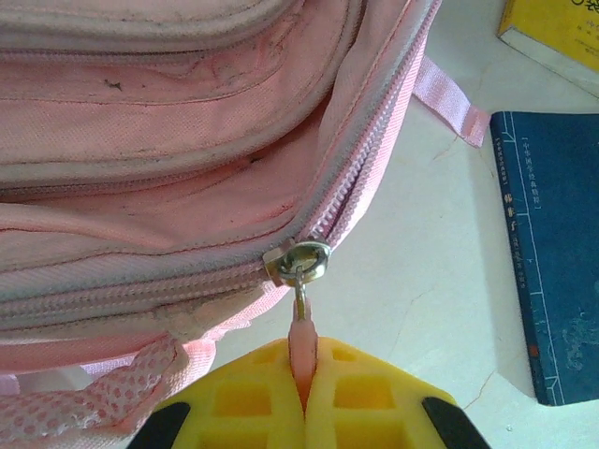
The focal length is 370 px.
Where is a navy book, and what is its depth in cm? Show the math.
Pixel: (546, 152)
Edge pixels: (544, 113), (544, 403)
Apparent size = 403 - 113 = 290 px
True size ~ 18.6 cm
Depth = focal length * true size / apparent size = 370 * 18.6 / 290 = 23.7 cm
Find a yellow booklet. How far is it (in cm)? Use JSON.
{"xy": [554, 32], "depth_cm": 25.9}
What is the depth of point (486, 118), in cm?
24.6
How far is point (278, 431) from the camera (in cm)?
5.6
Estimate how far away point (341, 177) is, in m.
0.100
